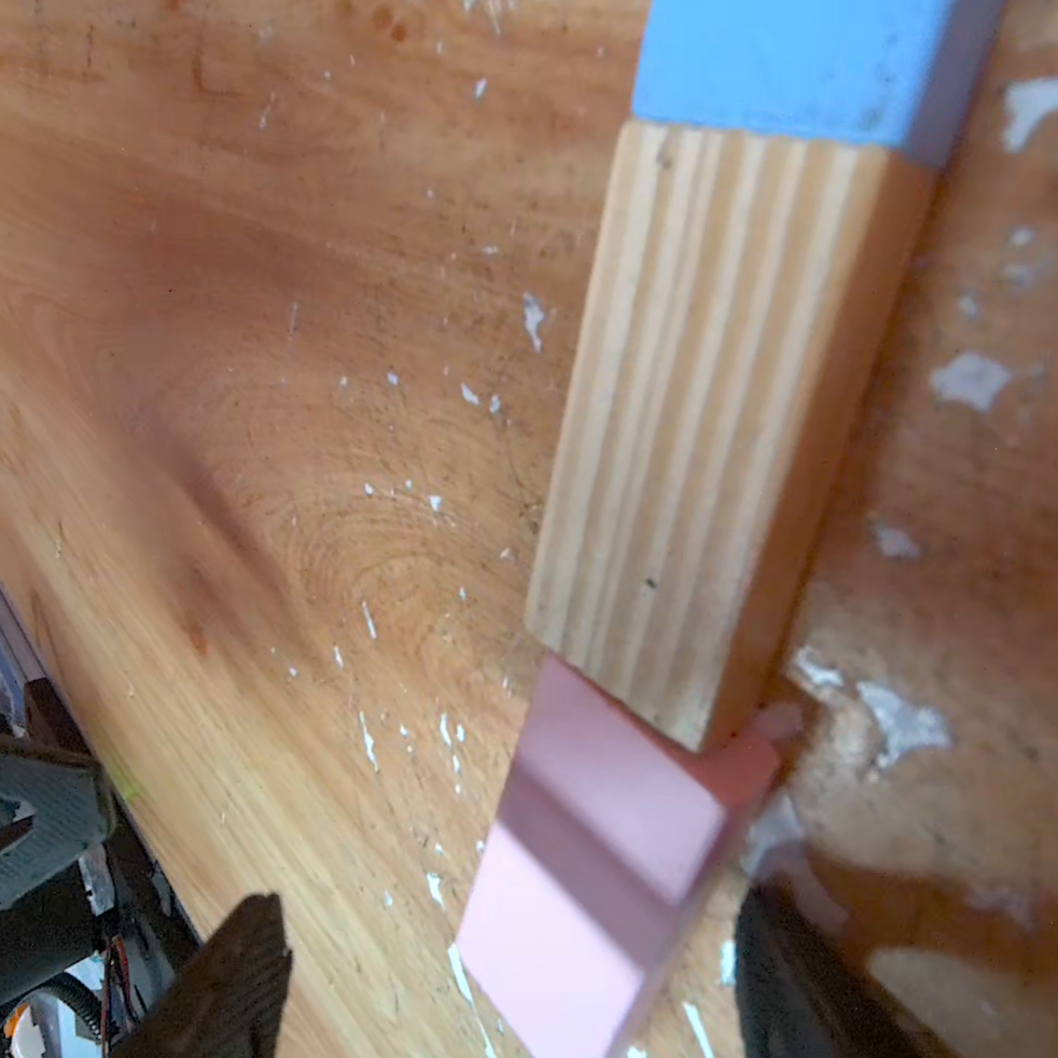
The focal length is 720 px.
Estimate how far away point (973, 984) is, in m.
0.081
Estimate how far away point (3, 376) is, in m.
0.337
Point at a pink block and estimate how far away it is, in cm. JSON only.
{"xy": [618, 823], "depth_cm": 9.3}
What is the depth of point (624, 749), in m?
0.090
